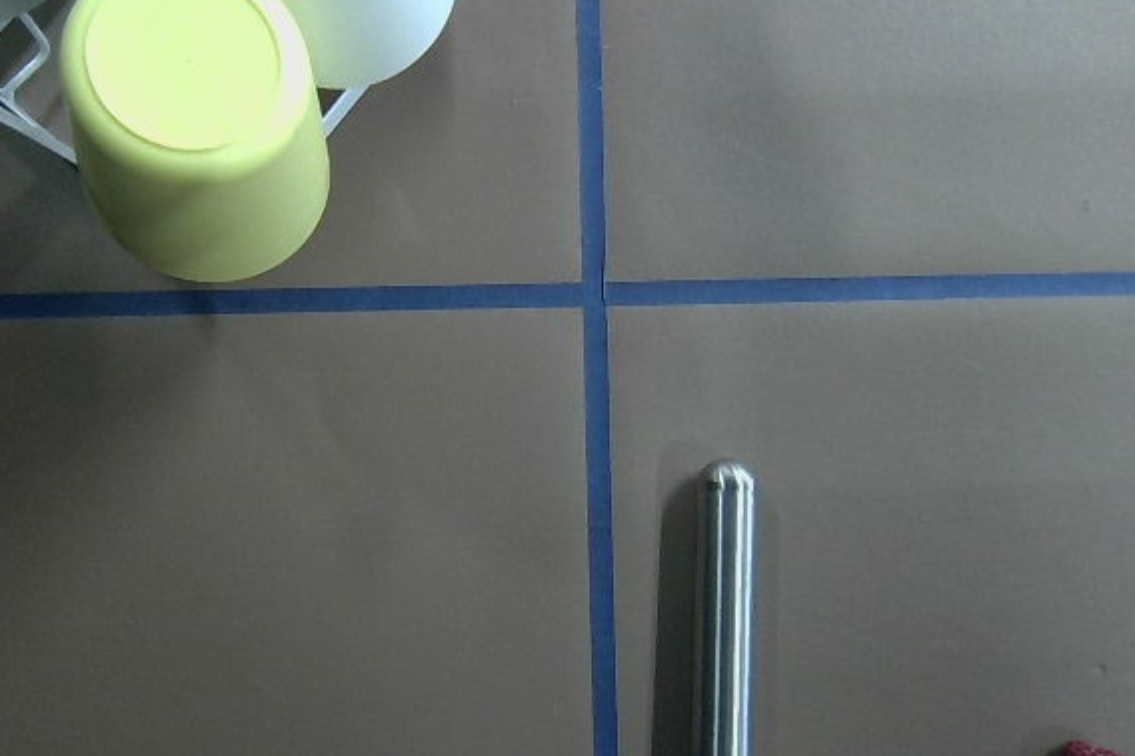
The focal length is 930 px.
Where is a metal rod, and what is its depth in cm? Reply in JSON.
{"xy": [724, 615], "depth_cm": 36.1}
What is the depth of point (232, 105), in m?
0.218
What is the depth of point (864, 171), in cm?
37.9
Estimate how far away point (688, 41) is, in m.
0.377
